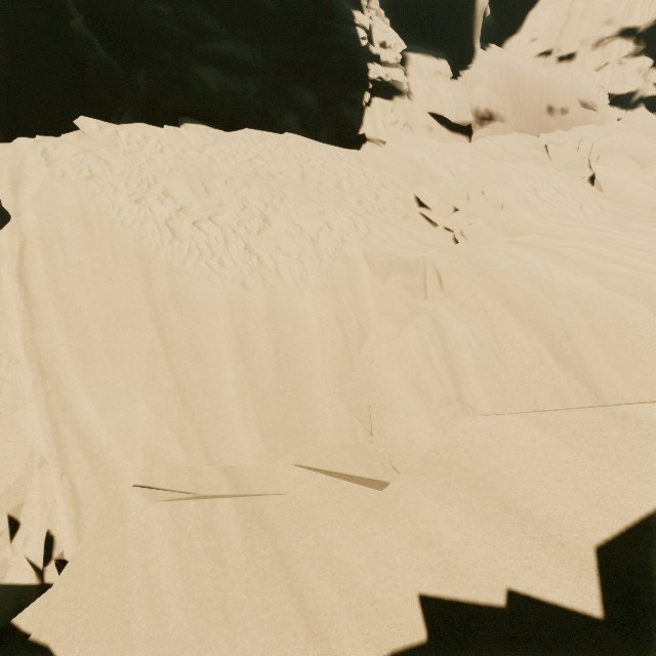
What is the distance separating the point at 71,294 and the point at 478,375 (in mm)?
6772

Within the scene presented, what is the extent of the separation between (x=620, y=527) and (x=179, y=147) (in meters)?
11.8

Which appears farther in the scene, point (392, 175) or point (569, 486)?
point (392, 175)

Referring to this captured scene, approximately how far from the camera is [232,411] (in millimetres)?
5934

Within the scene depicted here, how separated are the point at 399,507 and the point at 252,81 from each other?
19.5 metres

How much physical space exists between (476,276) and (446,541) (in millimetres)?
3948

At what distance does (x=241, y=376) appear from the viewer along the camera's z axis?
6039 millimetres

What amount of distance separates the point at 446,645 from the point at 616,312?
4.85m

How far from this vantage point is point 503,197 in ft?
29.5

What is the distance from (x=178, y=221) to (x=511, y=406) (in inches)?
267

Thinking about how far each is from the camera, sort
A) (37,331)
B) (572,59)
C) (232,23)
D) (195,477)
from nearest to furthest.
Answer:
(195,477) < (37,331) < (232,23) < (572,59)

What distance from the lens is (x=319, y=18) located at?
693 inches

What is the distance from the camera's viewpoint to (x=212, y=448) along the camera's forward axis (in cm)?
574

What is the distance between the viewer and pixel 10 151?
6961 millimetres

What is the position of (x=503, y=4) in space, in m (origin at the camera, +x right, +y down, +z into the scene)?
(16.40, -30.16, 30.59)

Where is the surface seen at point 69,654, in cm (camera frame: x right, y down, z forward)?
(-224, 283, 284)

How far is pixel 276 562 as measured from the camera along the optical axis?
304cm

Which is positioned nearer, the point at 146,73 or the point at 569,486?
the point at 569,486

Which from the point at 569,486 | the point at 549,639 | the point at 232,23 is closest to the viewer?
the point at 549,639

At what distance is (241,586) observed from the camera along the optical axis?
298cm

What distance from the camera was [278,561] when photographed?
9.98 ft

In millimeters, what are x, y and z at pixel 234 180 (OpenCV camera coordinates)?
(-2527, -3962, 8836)

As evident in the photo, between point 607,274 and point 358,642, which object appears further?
point 607,274
